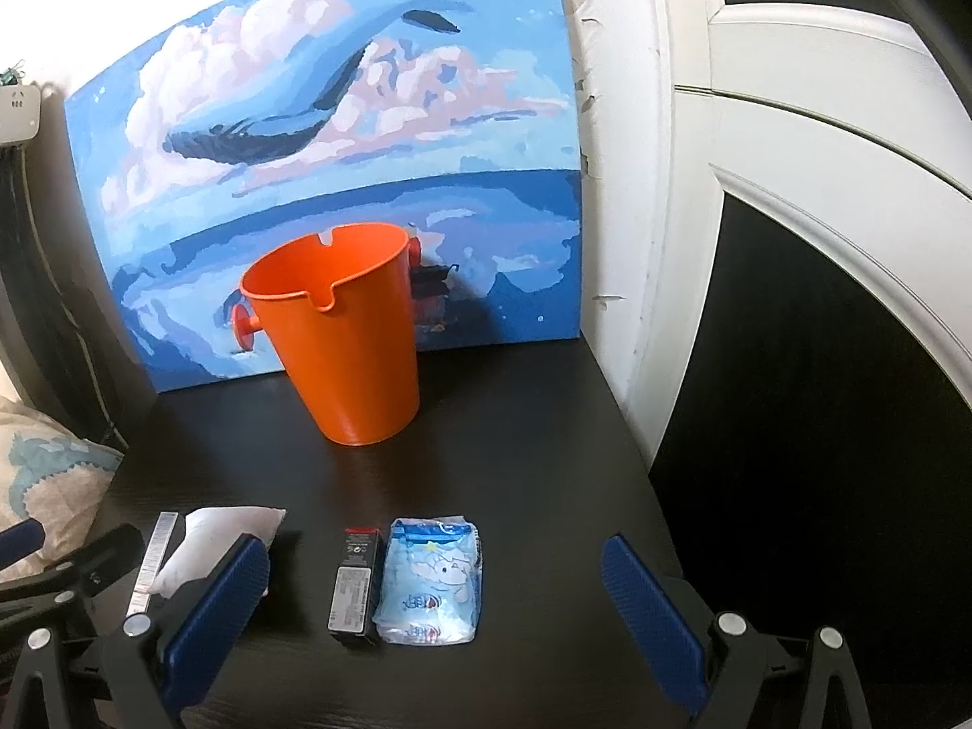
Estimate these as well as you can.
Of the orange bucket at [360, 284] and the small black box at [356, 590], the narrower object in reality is the small black box.
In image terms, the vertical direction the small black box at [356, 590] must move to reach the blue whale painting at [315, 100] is up.
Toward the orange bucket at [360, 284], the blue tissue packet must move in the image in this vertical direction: up.
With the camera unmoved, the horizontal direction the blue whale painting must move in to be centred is right.
